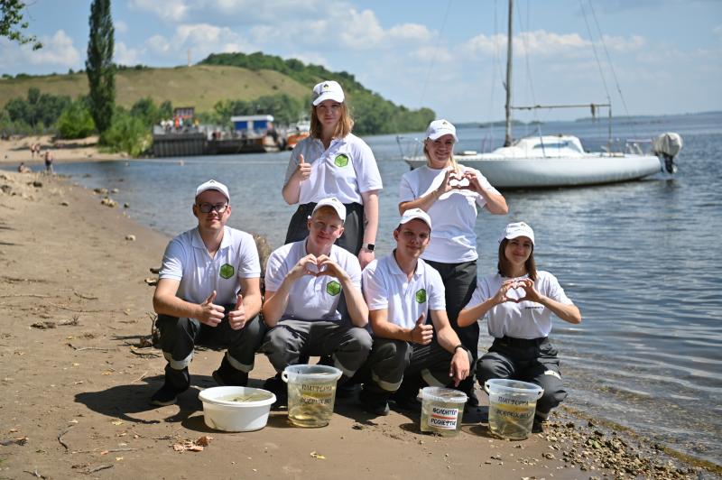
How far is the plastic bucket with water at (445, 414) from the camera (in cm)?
508.6
